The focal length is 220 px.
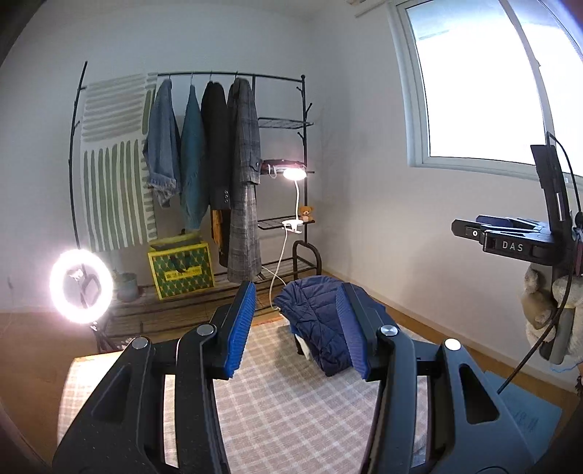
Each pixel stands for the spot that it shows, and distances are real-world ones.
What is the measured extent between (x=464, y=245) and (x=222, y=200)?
48.21 inches

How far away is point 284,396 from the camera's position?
45.2cm

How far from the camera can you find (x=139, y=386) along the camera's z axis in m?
0.045

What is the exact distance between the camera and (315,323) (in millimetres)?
614

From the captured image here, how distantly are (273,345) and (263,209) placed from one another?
96.4 cm

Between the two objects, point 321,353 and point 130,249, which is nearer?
point 321,353

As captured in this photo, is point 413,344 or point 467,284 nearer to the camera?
point 413,344

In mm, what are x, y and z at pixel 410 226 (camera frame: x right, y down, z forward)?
(718, -46, 1219)

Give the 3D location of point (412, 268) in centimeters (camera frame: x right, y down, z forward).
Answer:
(74.8, 21.6, 123.5)

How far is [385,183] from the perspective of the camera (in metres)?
1.327

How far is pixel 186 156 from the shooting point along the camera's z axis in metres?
0.847

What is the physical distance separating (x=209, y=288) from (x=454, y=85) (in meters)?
1.855

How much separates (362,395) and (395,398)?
1.808 feet

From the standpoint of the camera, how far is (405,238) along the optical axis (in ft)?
4.138

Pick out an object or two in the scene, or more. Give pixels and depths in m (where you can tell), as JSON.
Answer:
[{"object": "ring light", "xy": [81, 286]}, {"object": "cloth", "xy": [288, 401], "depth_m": 0.438}]

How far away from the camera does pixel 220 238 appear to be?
113.5 cm

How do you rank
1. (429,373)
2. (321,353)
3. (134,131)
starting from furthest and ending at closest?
(134,131)
(321,353)
(429,373)

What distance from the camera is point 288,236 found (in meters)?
1.619
